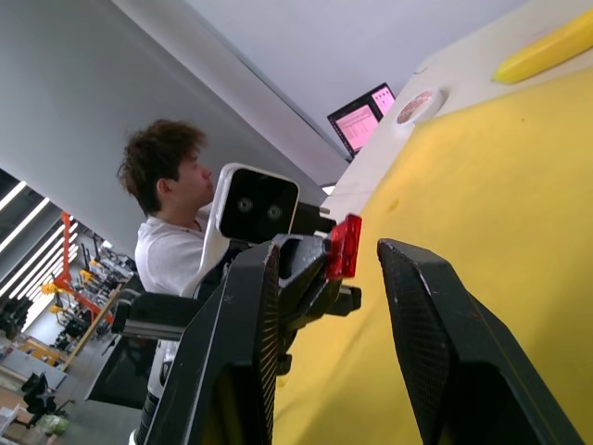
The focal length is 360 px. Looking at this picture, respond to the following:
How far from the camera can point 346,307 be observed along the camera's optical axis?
0.14 m

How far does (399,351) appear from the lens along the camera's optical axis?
0.290 feet

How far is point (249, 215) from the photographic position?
0.22m

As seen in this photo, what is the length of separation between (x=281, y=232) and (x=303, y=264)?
4.24 inches

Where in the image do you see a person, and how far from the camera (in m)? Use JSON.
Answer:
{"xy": [176, 213], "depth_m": 0.916}

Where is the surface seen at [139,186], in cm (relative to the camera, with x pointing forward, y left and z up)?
(90.2, 38.8, 8.0)

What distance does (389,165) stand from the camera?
0.65 meters

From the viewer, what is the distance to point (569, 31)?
39.0 centimetres

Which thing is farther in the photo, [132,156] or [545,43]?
[132,156]

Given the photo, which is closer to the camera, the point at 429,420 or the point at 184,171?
the point at 429,420

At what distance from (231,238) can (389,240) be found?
0.443 ft

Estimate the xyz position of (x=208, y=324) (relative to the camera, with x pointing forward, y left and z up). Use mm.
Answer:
(66, 16, -19)

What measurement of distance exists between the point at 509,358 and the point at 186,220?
0.92 metres

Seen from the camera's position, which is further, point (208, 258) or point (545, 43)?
point (545, 43)

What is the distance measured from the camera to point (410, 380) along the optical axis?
80 mm

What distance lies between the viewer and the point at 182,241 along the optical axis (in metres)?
0.88

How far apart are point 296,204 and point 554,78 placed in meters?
0.37

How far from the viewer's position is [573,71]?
0.39m
